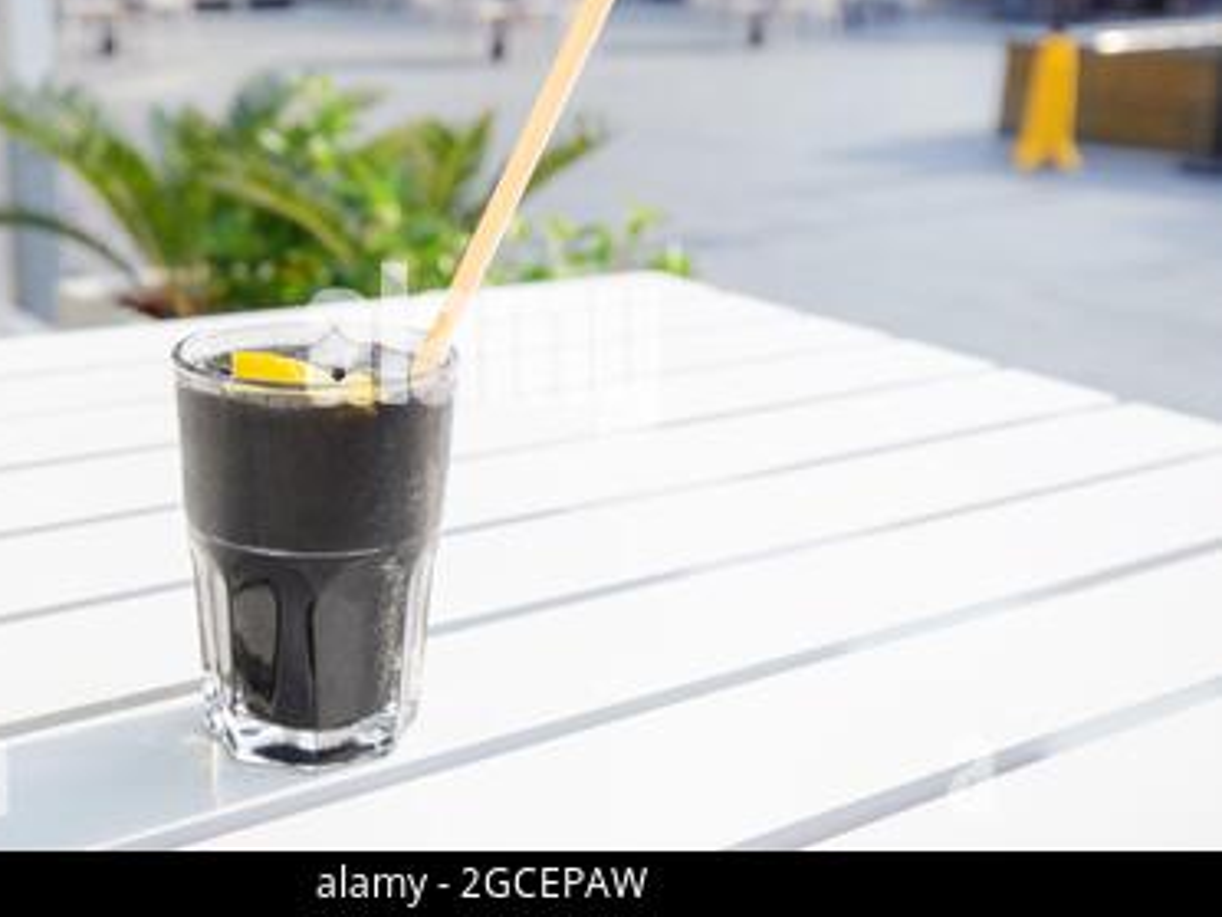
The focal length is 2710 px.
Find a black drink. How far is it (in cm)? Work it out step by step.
Pixel: (310, 550)
Edge pixels: (303, 353), (310, 760)
Apparent span = √((310 − 303)² + (760 − 353)²) = 407 px
True span ≈ 12.2 cm
Distance = focal length × true span ÷ apparent span = 2710 × 12.2 ÷ 407 = 81.2 cm
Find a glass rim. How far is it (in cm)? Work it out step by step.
Pixel: (303, 336)
Edge pixels: (172, 353), (458, 356)
Apparent span = √((458 − 172)² + (356 − 353)²) = 286 px
True span ≈ 8.9 cm
Distance = focal length × true span ÷ apparent span = 2710 × 8.9 ÷ 286 = 84.3 cm
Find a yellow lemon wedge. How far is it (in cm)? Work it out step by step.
Pixel: (303, 376)
Edge pixels: (231, 359), (376, 392)
Apparent span = √((376 − 231)² + (392 − 359)²) = 149 px
True span ≈ 4.4 cm
Distance = focal length × true span ÷ apparent span = 2710 × 4.4 ÷ 149 = 80.0 cm
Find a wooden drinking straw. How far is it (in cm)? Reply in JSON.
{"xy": [527, 149], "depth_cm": 78.0}
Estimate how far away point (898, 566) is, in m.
0.986
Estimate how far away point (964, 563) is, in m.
0.991
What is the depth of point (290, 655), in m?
0.812
